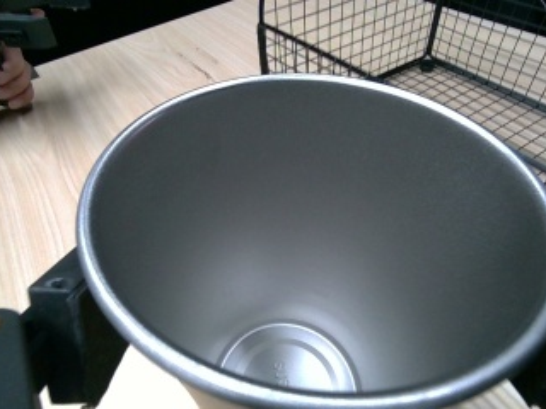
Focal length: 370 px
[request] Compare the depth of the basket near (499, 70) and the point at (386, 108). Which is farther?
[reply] Probably the basket near (499, 70).
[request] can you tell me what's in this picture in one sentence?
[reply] a close-up looking down into an empty metal cup held by a gripper over a light wood table, with a black wire basket behind it.
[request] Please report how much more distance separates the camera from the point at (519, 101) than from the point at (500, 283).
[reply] It's 280 mm deeper.
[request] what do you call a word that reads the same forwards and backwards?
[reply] it's called a palindrome.
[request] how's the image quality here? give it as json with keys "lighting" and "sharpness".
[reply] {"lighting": "fairly bright on the table, darker in the top corners", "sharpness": "a bit soft and grainy"}
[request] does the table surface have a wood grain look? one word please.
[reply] yes
